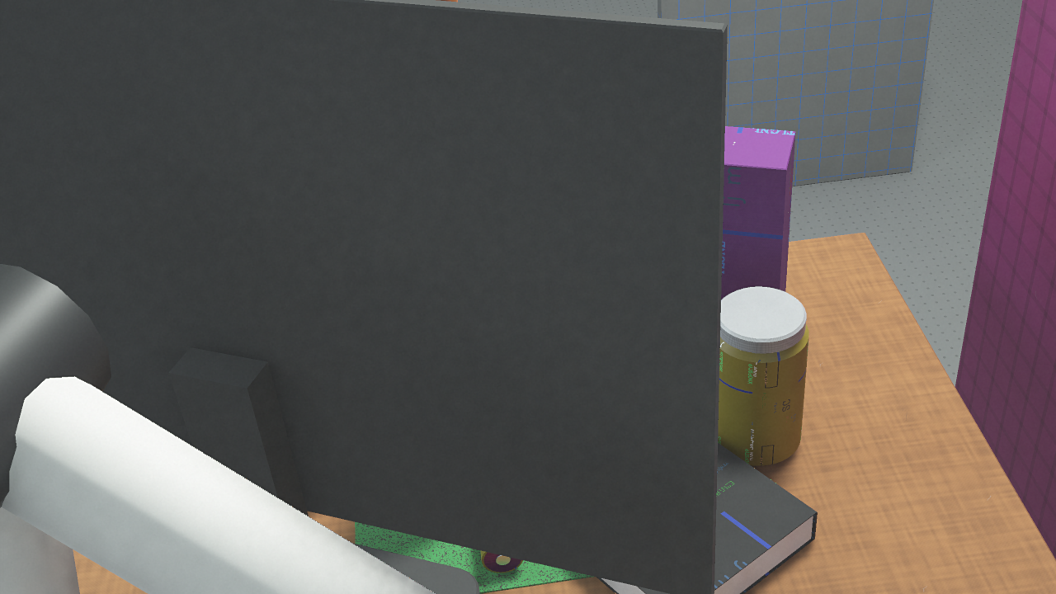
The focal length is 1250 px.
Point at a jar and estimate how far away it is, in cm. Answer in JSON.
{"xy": [761, 374], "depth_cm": 97.9}
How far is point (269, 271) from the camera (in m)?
0.712
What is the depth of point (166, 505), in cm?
53.5
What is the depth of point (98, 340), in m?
0.572
